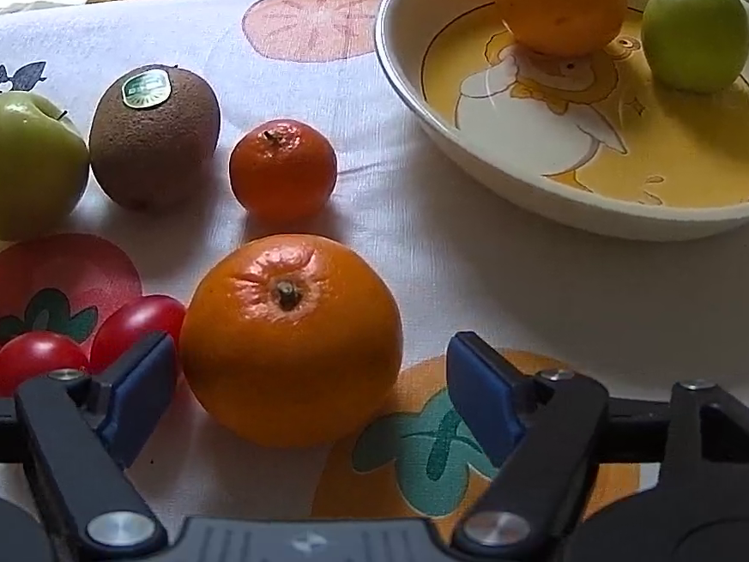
Scanning the image column by column from right to left, which do you reach first, the green apple at (19,158) or the kiwi at (157,123)?
(A) the kiwi
(B) the green apple
=> A
Printed on a clear overhead transparency and flipped over, which side of the kiwi at (157,123) would the green fruit at (695,27) show up on, right or left?
(A) left
(B) right
=> A
If you counted objects on each side of the photo's vertical midline, which side's count, left or right, would include the green fruit at (695,27)?
(A) right
(B) left
=> A
